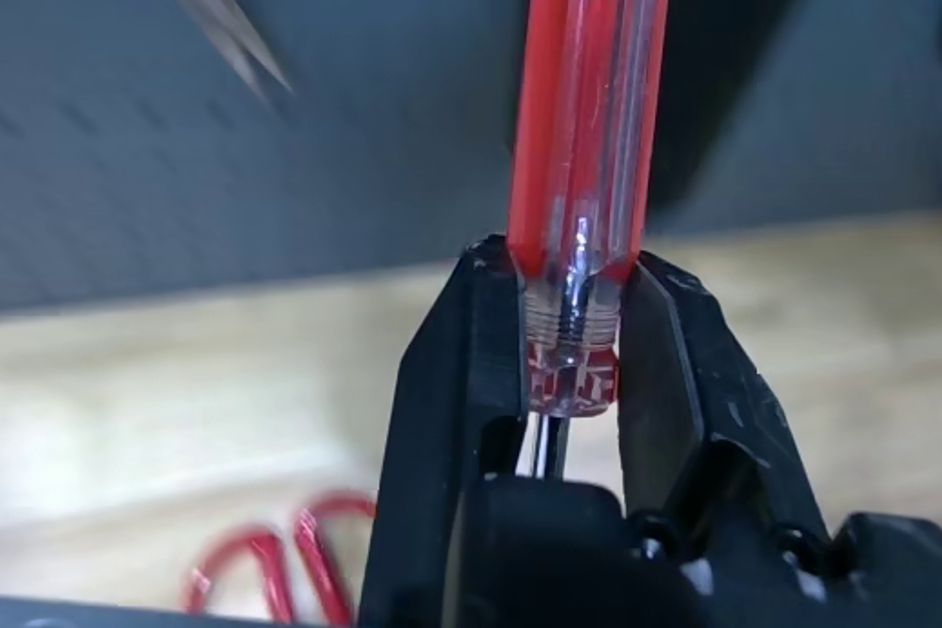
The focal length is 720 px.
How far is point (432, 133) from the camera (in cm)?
30.2
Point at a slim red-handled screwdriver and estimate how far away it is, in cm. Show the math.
Position in the image: (588, 104)
Edges: (517, 140), (650, 154)
Apparent size = sqrt((650 - 517)^2 + (154 - 140)^2) = 134 px
True size ≈ 2.3 cm
Distance = focal length * true size / apparent size = 720 * 2.3 / 134 = 12.4 cm
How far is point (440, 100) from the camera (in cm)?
28.8
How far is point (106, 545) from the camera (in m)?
0.326
